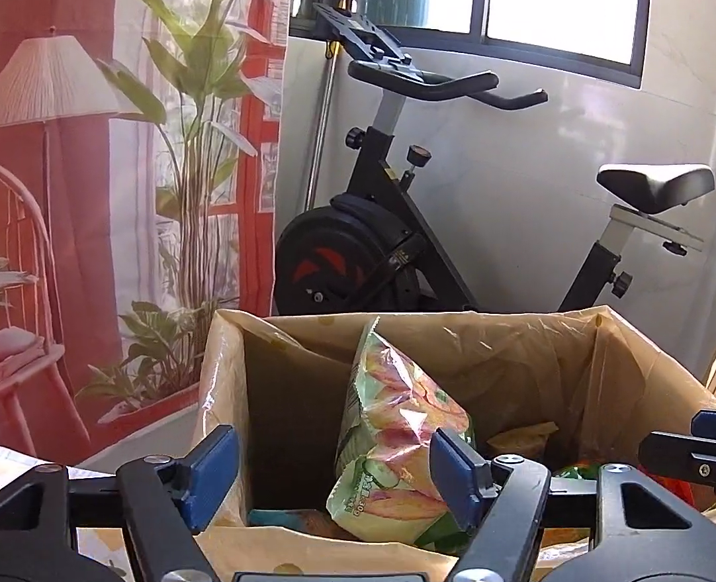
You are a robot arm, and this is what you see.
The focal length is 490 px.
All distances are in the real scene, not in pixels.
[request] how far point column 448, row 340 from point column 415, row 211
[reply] Around 0.828 m.
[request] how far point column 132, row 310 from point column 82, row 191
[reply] Around 0.236 m.
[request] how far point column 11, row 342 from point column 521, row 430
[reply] Around 0.679 m.
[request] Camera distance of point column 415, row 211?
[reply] Around 1.130 m.
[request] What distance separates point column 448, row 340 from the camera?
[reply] Around 0.334 m.
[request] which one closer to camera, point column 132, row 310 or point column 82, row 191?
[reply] Point column 82, row 191.
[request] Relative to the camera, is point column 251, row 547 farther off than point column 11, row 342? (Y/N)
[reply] N.
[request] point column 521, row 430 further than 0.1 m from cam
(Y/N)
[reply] Y.
